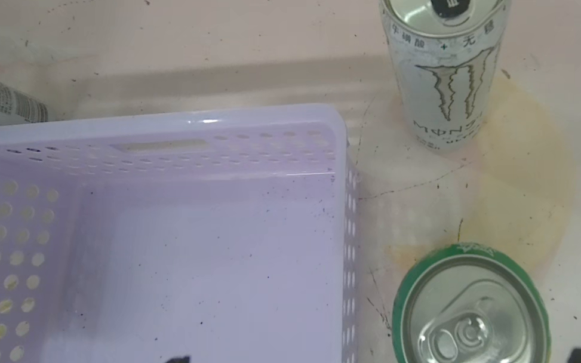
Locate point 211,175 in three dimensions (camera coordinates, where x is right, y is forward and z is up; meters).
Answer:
(-0.057, 0.334, 0.006)

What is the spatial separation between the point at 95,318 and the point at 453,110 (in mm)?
297

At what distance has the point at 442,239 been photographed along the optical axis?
0.866 feet

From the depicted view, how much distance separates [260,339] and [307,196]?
96 millimetres

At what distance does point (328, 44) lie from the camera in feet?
1.08

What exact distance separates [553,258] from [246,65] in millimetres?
274

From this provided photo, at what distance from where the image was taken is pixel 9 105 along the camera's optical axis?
0.36 m

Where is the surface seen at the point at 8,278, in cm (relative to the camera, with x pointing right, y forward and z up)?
(-18.8, 33.2, -6.0)

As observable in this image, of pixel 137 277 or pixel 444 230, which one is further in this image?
pixel 137 277

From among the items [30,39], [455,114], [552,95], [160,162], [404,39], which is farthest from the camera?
[30,39]

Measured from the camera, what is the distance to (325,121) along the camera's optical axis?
0.22m

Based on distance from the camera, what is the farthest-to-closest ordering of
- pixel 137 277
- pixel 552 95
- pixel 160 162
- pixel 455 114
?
pixel 137 277 → pixel 160 162 → pixel 552 95 → pixel 455 114

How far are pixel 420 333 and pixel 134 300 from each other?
0.24 metres

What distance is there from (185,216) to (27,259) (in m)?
0.11

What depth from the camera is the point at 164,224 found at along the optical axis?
0.34 m

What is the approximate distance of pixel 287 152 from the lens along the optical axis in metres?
0.28

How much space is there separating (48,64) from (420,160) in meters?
0.36

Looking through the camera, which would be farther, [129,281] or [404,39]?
[129,281]

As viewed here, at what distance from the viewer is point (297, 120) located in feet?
0.75

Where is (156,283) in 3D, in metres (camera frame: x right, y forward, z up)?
(-0.093, 0.333, -0.068)

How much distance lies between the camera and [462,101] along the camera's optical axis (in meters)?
0.19

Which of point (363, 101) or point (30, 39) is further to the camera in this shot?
point (30, 39)

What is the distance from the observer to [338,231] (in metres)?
0.21
